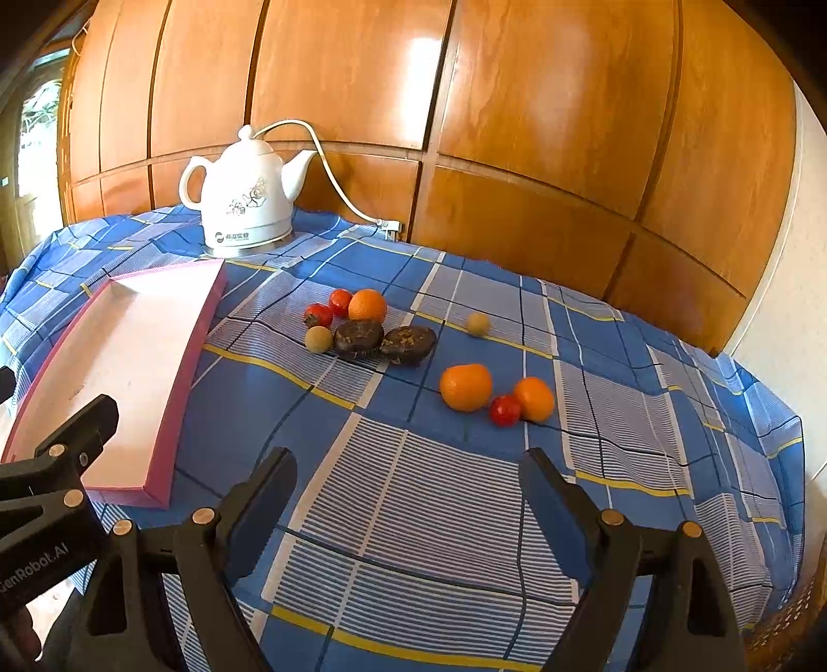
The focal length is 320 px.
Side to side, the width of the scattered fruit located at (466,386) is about 4.1 centimeters.
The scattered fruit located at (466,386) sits 23.5 centimeters from the camera.
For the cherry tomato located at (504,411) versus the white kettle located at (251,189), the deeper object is the white kettle.
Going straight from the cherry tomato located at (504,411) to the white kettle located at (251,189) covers 41.4 centimeters.
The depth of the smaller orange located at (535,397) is 24.5 centimeters.
